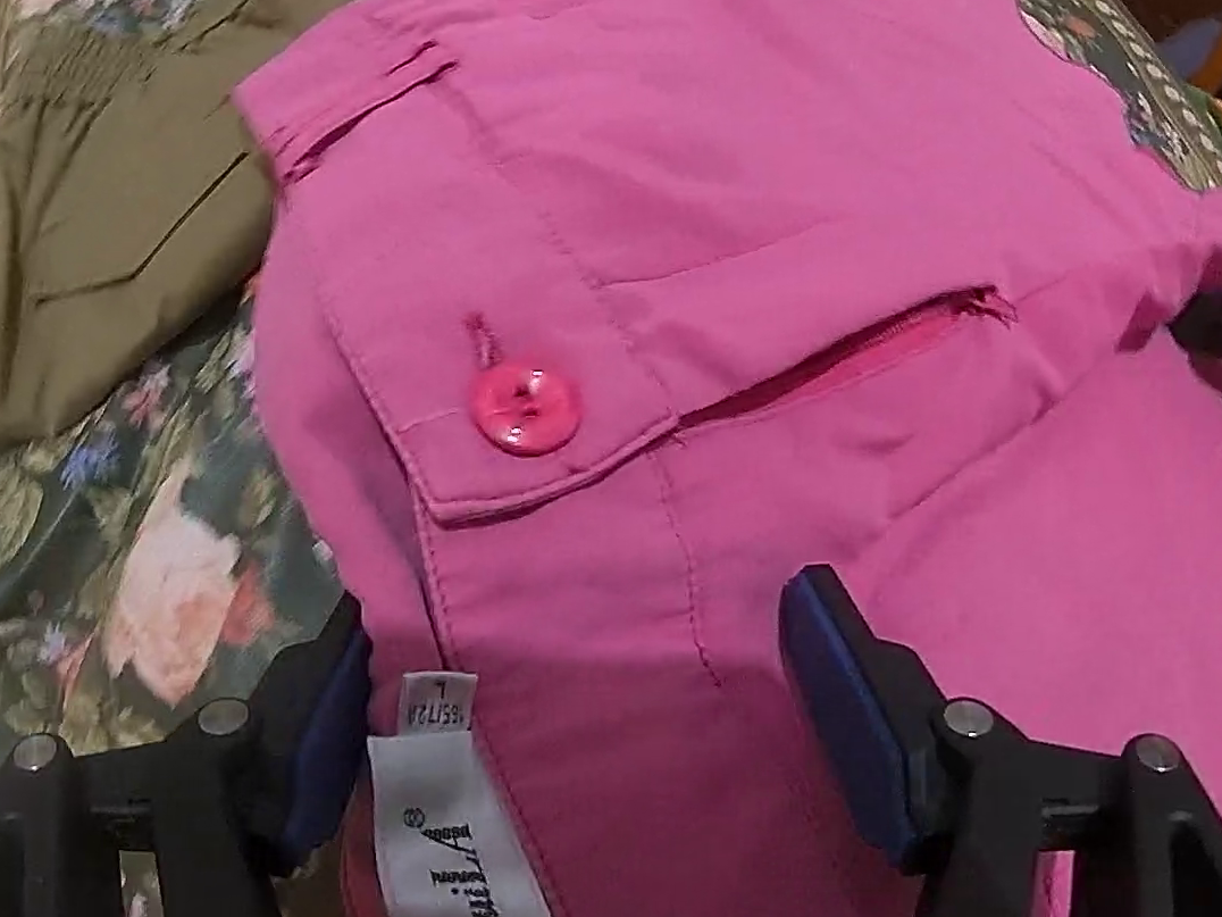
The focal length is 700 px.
<question>Suppose the image is cut down the middle and the two halves trade places. Would the part of the olive-green garment at pixel column 27, row 261 then sit in the left-hand half? Format: JSON</question>
<answer>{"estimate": "no"}</answer>
<question>Trimming one side off the image so that the part of the olive-green garment at pixel column 27, row 261 is cut out, which side goes, the right or left? Format: JSON</question>
<answer>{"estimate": "left"}</answer>
